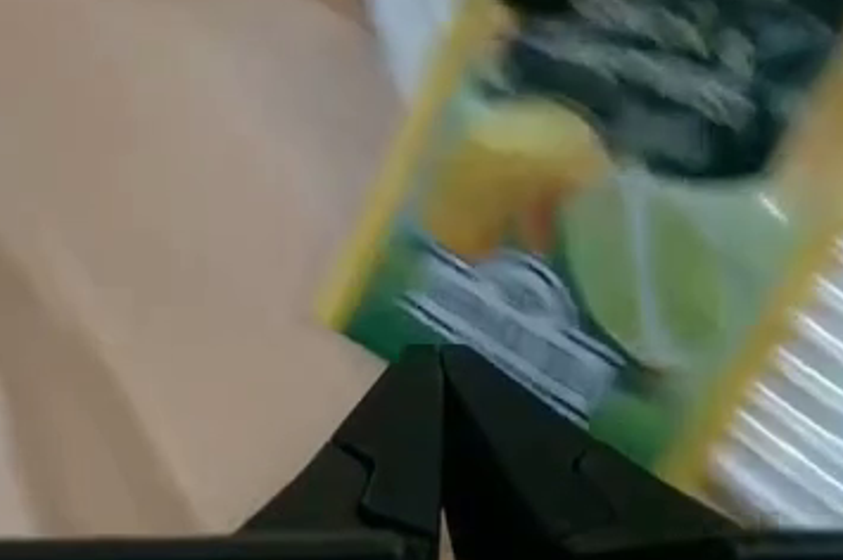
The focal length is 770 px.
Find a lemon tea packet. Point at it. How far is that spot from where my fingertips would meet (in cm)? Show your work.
Where the fingertips would meet: pixel (451, 373), depth ≈ 10.9 cm
Lemon tea packet: pixel (654, 131), depth ≈ 11.9 cm
Forward = object depth − fingertip depth = 11.9 − 10.9 = 1.0 cm
Right of the fingertips ≈ 3.2 cm
Down from the fingertips ≈ -3.6 cm
Total distance = √(forward² + right² + down²) = √(1.0² + 3.2² + (-3.6)²) = 4.9 cm
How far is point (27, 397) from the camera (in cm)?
15.5
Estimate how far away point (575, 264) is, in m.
0.118
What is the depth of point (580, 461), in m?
0.069
